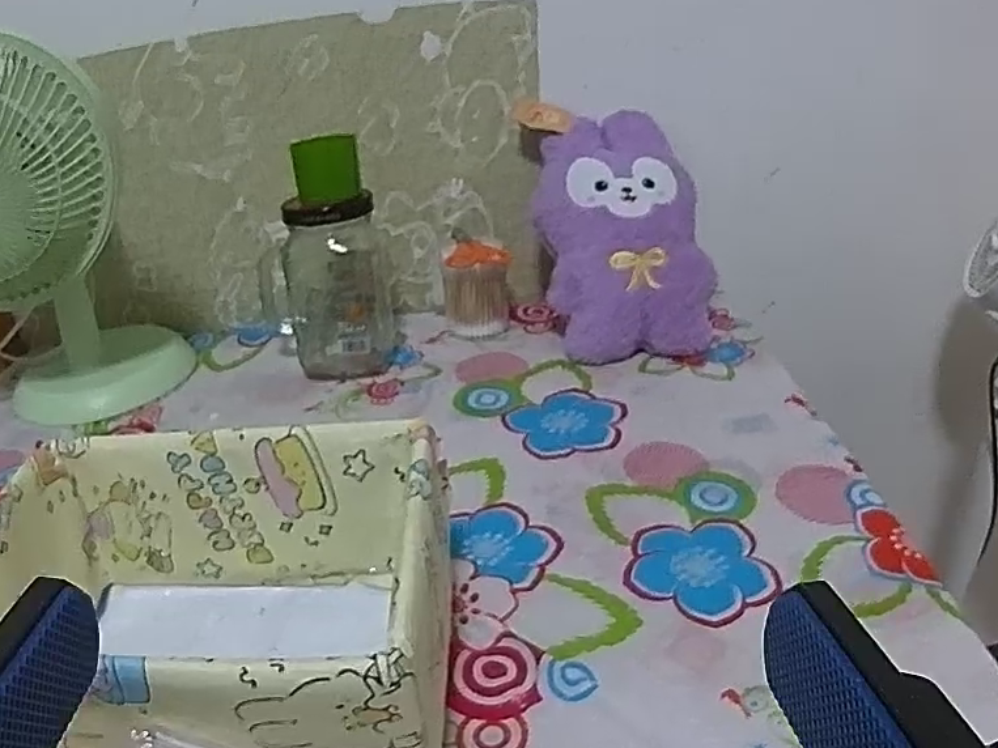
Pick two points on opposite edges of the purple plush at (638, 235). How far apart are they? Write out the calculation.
Physical size ~ 11.7 cm
Edge pixels: (553, 251), (695, 225)
Size in the image = sqrt((695 - 553)**2 + (251 - 225)**2) = 144 px
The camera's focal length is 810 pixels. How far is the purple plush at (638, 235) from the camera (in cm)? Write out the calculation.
Depth = focal length * physical size / size in the image = 810 * 11.7 / 144 = 65.8 cm
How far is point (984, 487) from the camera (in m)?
0.686
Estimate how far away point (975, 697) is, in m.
0.267
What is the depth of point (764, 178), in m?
0.703
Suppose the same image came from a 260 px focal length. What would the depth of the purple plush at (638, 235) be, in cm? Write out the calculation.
Depth = focal length * physical size / size in the image = 260 * 11.7 / 144 = 21.1 cm
